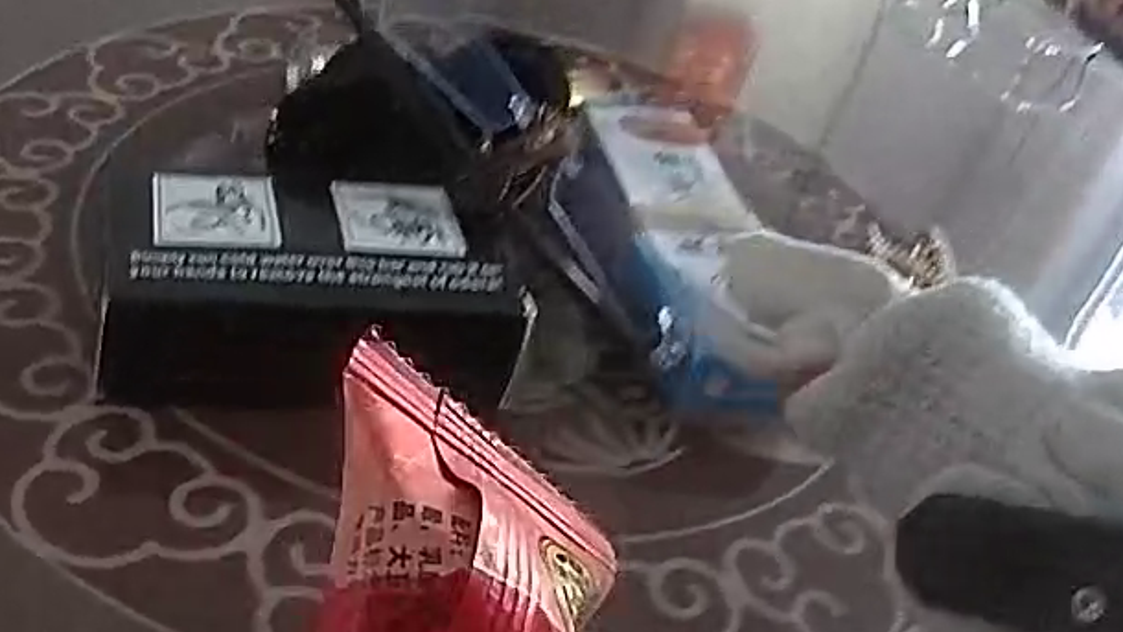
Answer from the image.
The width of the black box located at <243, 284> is 2.2 in.
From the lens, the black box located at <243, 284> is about 10.6 in away.
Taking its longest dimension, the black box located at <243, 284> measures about 4.1 in.
